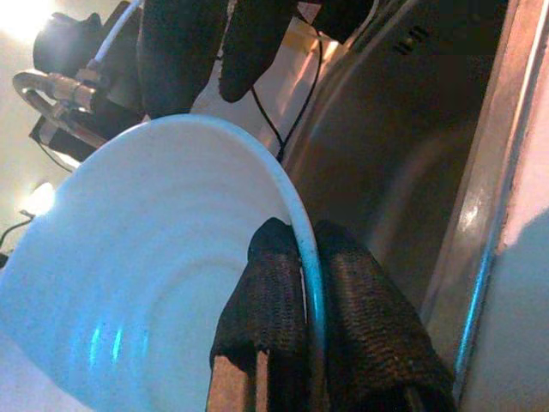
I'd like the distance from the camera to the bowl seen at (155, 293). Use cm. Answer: 16.9 cm, roughly.
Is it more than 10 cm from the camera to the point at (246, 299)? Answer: No
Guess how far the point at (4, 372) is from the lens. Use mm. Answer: 154 mm.
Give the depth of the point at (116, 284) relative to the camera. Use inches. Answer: It's about 6.8 in away.
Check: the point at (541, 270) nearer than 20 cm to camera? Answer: Yes
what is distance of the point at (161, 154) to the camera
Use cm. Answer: The camera is 14.3 cm from the point at (161, 154).
